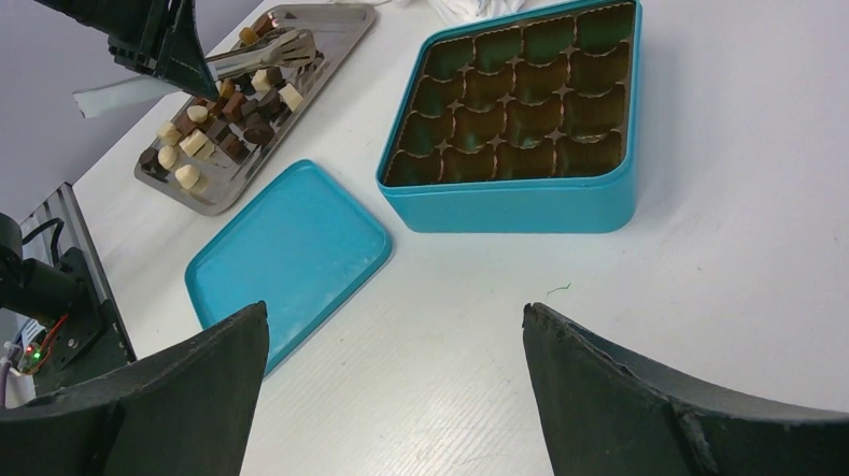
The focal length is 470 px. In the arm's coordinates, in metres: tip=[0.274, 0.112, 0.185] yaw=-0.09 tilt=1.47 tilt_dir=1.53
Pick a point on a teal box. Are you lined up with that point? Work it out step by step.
Teal box: at (507, 160)
Where the gripper would land if lowered straight down: (512, 428)
Gap right in the picture: about 0.028 m
Gap up in the picture: about 0.176 m
Picture right, in the arm's axes = (cos(yaw), sin(yaw)) = (cos(-0.09), sin(-0.09)) = (0.996, -0.090)
Picture up, in the arm's axes = (-sin(yaw), cos(yaw)) = (0.090, 0.996)
Move = gap right * picture right + gap up * picture up = 0.028 * (0.996, -0.090) + 0.176 * (0.090, 0.996) = (0.044, 0.173) m
Goal = tip + move = (0.274, 0.112) + (0.044, 0.173) = (0.318, 0.285) m
Length of the move = sqrt(0.044^2 + 0.173^2) = 0.179 m
Lined up (within 0.02 m)? 0.179 >= 0.02, so no
